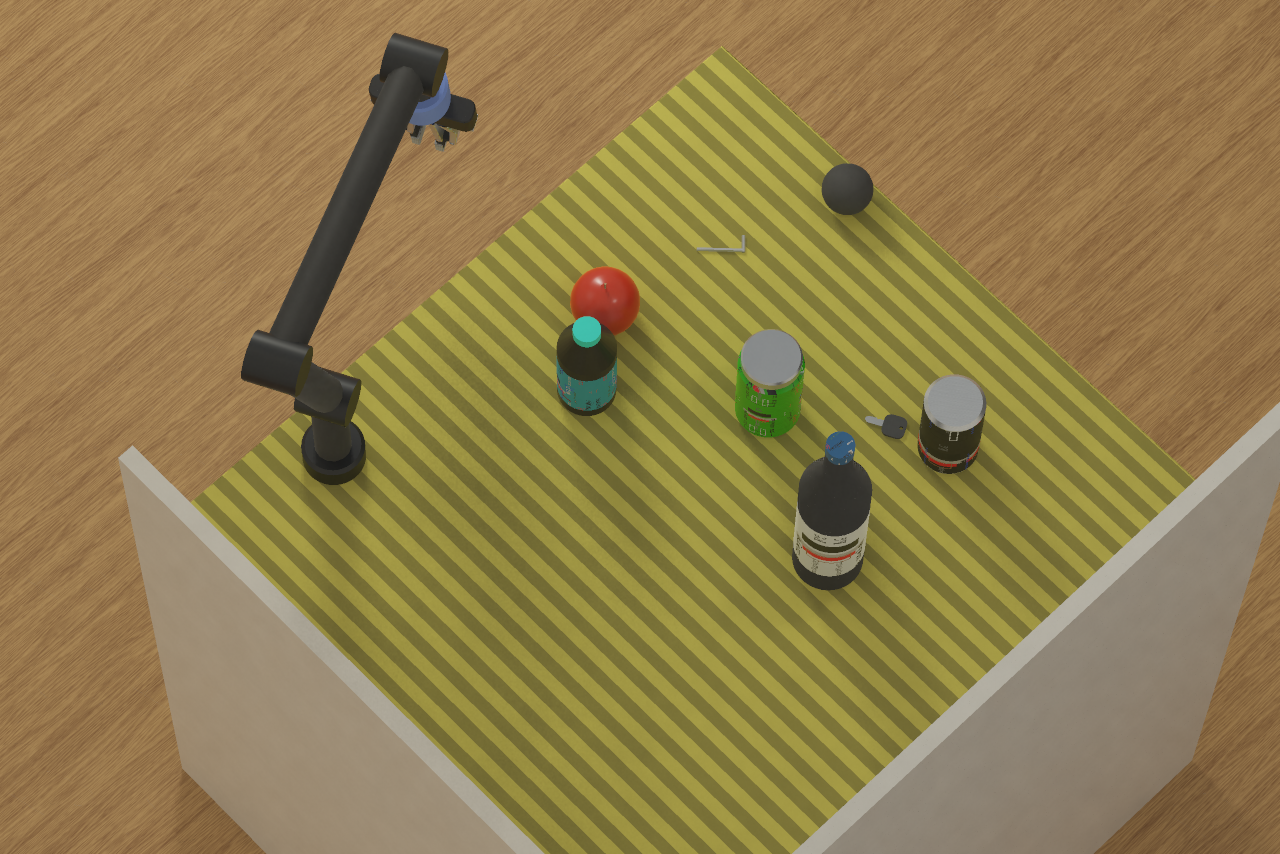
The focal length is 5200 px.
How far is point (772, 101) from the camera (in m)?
5.750
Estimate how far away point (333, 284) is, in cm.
514.7
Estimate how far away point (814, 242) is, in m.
5.681
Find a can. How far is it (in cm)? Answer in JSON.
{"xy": [951, 424], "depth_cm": 546.3}
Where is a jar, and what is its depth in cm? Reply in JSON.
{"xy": [769, 383], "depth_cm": 546.2}
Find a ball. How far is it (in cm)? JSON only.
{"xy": [847, 189], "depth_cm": 564.8}
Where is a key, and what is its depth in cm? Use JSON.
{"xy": [890, 425], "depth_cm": 559.1}
